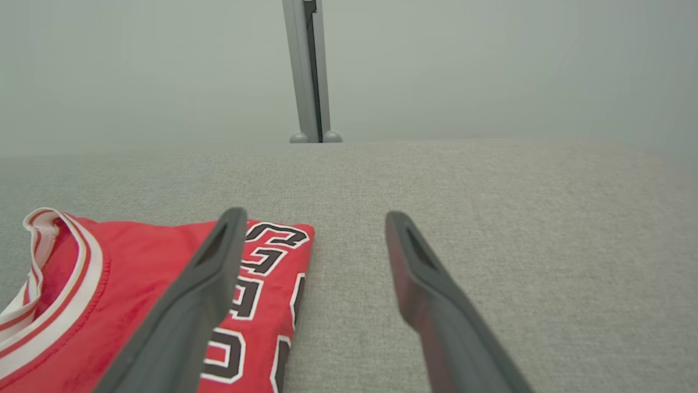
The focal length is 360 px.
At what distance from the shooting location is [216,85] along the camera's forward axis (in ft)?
2.260

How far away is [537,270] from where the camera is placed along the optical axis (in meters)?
0.253

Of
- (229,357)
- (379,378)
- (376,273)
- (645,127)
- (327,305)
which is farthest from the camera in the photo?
(645,127)

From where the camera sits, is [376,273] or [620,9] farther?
[620,9]

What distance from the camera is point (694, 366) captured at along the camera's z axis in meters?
0.198

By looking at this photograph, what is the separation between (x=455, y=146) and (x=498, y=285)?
0.221 m

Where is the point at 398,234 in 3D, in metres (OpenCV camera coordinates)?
(0.013, 0.010, 0.098)

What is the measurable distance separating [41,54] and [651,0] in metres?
1.108

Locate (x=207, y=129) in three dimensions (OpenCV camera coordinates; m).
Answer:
(-0.307, -0.148, 0.746)

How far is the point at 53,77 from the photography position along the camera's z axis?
69.7cm

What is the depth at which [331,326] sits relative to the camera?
21.8 cm

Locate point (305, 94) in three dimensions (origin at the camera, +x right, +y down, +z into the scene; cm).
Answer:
(-8.7, -20.3, 69.6)

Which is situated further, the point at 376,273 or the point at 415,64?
the point at 415,64

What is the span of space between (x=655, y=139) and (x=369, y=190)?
0.664 metres

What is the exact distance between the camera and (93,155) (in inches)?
18.16

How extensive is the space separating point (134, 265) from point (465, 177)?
0.966ft

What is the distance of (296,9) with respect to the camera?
611mm

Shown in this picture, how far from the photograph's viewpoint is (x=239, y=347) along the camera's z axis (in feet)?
0.575

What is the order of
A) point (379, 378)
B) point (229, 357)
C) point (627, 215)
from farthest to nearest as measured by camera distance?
point (627, 215), point (379, 378), point (229, 357)

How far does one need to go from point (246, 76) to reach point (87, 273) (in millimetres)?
547

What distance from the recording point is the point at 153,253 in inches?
9.27

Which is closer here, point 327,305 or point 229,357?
point 229,357

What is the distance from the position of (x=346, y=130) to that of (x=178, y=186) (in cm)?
43.7
